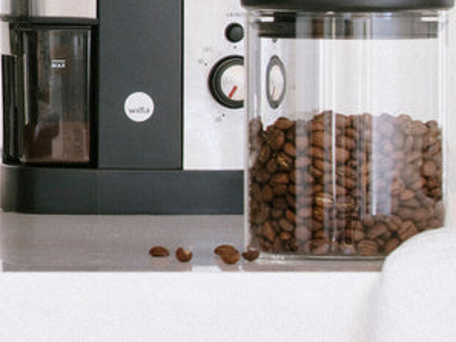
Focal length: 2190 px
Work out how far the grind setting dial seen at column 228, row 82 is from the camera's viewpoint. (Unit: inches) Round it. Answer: 47
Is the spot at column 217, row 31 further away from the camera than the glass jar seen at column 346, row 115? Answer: yes
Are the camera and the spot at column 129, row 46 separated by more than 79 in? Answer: no
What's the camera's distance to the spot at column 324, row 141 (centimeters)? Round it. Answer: 102
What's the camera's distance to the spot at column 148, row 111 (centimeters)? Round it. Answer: 119
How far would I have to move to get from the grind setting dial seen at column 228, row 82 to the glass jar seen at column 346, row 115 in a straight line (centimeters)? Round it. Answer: 19
